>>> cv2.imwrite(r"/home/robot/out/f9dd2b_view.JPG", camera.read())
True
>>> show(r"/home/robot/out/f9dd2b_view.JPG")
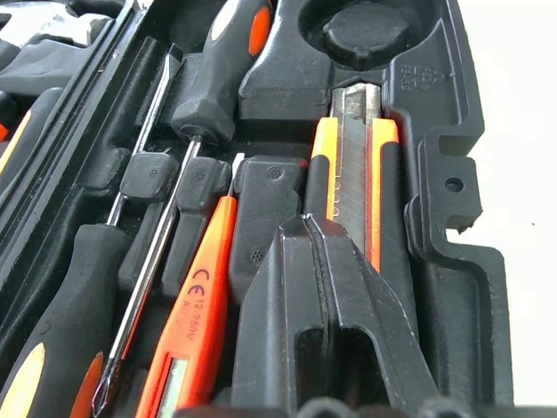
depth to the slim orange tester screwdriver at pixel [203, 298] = 100 mm.
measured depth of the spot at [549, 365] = 98 mm.
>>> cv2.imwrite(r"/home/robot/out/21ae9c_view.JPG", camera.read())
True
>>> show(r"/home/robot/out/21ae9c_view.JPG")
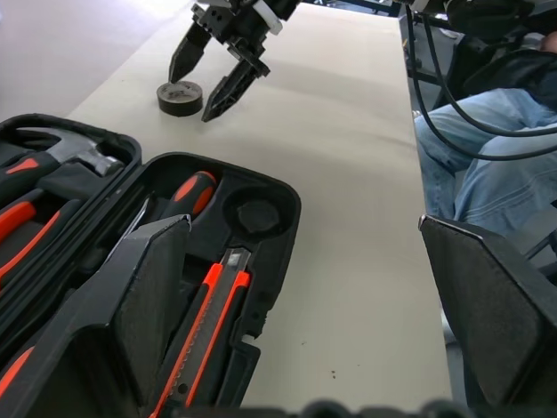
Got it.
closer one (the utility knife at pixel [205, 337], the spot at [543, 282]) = The spot at [543, 282].
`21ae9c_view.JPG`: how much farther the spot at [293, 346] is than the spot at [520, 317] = 172 mm.
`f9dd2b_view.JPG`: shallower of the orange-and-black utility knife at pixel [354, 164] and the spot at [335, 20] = The orange-and-black utility knife at pixel [354, 164].
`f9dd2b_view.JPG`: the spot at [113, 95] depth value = 146 mm.
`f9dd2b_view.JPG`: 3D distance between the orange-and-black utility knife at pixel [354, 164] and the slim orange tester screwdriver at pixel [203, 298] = 63 mm.
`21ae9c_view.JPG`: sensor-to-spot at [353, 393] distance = 217 mm.
